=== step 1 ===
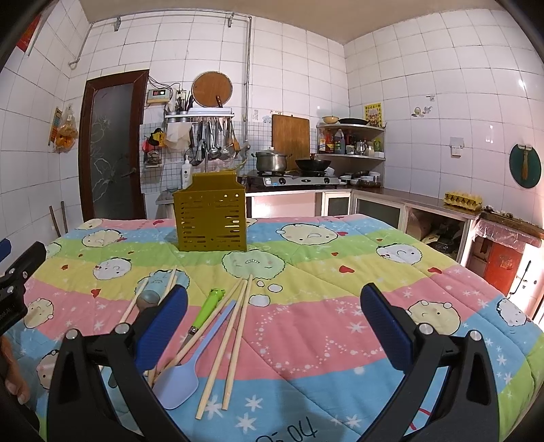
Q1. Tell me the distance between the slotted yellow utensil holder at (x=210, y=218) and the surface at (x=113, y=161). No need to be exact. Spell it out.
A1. Sixty-four inches

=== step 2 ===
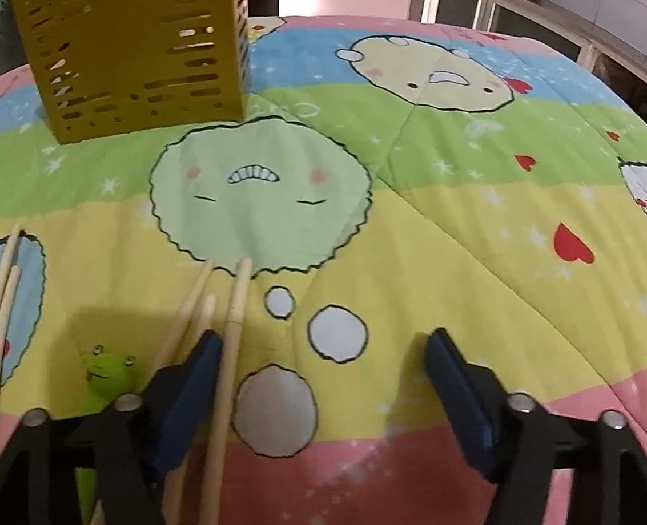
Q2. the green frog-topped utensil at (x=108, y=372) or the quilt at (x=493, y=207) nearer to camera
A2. The green frog-topped utensil

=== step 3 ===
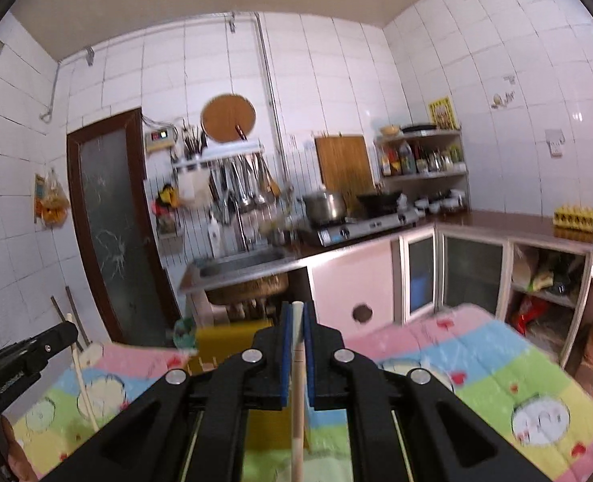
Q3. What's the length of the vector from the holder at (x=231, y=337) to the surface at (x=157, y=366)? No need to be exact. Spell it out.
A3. Twelve inches

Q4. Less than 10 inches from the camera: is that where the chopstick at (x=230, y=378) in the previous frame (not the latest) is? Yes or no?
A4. Yes

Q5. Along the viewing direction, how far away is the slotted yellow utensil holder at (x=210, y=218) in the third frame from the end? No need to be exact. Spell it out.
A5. Sixteen inches

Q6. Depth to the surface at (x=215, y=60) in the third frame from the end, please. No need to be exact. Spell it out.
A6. Fifty-seven inches

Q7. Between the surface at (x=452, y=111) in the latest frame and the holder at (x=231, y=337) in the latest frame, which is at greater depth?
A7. The surface at (x=452, y=111) in the latest frame

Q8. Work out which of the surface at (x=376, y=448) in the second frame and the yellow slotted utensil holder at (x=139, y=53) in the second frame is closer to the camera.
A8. The surface at (x=376, y=448) in the second frame

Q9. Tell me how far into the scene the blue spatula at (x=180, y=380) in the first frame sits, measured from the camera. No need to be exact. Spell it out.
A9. Five inches

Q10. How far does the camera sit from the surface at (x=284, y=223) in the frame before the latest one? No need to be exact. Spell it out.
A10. Six inches

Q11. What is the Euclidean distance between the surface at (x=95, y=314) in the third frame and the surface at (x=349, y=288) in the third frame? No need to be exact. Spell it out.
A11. Seventy-one inches

